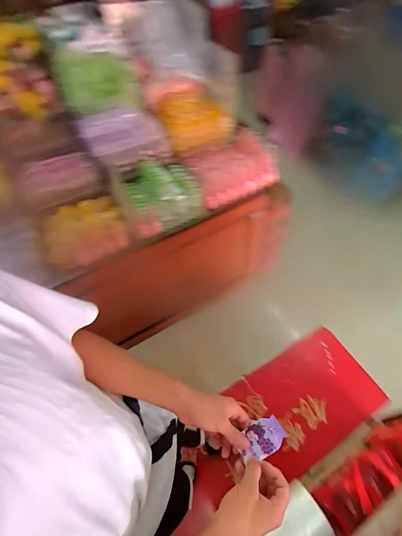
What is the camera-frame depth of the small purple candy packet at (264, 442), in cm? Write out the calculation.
Opposite edges: (261, 417), (261, 461)
Actual span across the view ≈ 7.2 cm
Apparent span = 461 − 417 = 44 px
Focal length ≈ 290 px
Distance = focal length × actual span / apparent span = 290 × 7.2 / 44 = 47.5 cm
